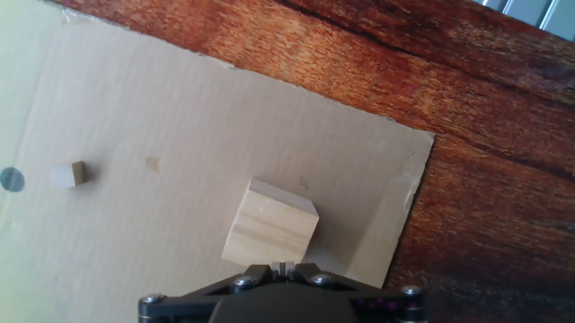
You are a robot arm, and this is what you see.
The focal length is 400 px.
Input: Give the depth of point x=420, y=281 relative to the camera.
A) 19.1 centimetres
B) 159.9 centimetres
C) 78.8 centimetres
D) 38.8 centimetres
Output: D
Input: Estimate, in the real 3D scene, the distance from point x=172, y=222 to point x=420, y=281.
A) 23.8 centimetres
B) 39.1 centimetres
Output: A
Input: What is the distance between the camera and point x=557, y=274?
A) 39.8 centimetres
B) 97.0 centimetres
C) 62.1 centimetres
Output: A
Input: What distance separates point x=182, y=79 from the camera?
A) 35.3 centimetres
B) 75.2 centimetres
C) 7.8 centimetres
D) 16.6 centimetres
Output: A
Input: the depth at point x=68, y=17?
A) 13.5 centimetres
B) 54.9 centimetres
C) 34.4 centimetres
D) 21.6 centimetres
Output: C
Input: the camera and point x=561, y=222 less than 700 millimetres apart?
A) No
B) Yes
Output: B
